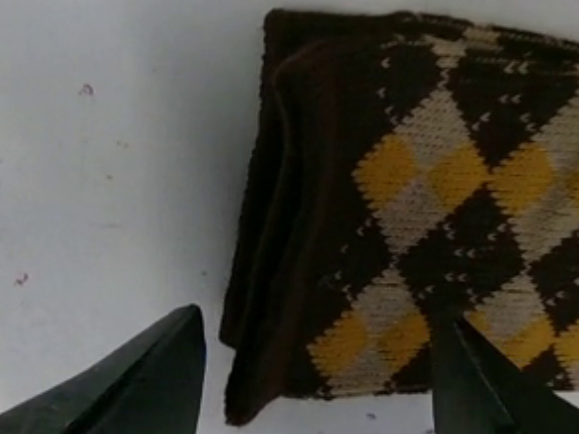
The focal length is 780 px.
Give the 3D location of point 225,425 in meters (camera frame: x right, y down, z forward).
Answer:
(-0.015, 0.049, 0.186)

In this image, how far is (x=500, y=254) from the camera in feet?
0.522

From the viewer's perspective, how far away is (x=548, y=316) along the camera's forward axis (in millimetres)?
168

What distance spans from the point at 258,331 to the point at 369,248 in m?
0.029

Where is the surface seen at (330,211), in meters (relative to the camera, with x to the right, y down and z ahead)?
(0.008, -0.001, 0.150)

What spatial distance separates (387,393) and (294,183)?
0.188 feet

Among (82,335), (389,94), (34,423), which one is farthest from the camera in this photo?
(82,335)

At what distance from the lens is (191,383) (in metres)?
0.137

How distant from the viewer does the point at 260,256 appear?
0.155m

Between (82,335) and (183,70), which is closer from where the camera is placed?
(183,70)

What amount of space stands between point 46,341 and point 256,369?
0.045m

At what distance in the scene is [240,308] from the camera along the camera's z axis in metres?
0.164

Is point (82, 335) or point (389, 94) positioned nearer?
point (389, 94)

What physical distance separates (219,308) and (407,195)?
49 millimetres

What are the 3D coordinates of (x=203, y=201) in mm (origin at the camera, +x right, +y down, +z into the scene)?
(-17, -3, 158)

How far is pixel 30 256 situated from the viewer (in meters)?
0.160

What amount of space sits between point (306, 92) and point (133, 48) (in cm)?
3.3

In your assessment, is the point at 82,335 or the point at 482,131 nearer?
the point at 482,131

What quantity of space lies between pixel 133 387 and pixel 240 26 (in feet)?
0.228

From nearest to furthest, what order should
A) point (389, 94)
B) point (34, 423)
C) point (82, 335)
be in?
point (34, 423)
point (389, 94)
point (82, 335)

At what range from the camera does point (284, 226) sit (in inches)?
5.95

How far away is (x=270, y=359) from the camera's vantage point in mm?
163

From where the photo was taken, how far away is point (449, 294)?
16.3 centimetres
